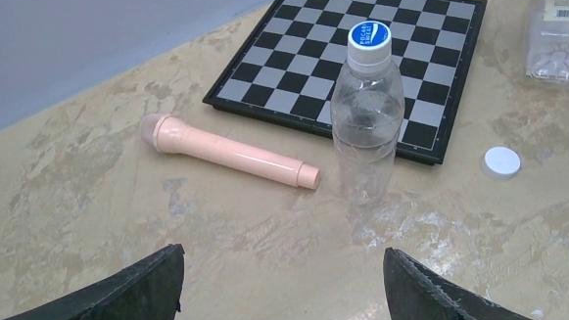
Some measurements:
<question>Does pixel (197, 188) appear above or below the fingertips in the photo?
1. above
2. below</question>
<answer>1</answer>
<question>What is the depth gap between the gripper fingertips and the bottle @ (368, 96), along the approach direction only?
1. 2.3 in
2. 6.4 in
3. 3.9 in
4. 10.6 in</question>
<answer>2</answer>
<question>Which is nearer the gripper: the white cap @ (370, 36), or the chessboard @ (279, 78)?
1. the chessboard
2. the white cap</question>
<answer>2</answer>
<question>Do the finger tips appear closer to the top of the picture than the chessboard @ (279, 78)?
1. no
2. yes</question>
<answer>1</answer>
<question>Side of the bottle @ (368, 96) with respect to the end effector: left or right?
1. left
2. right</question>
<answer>2</answer>
